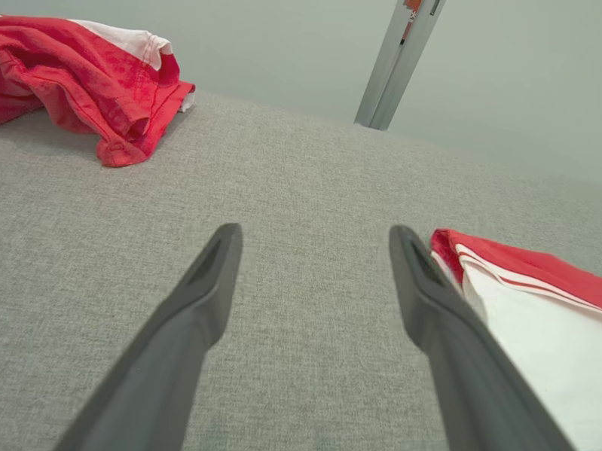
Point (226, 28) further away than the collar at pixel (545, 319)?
Yes.
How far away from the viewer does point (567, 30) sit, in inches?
24.7 inches.
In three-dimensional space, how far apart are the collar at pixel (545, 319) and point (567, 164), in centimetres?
75.2 centimetres.
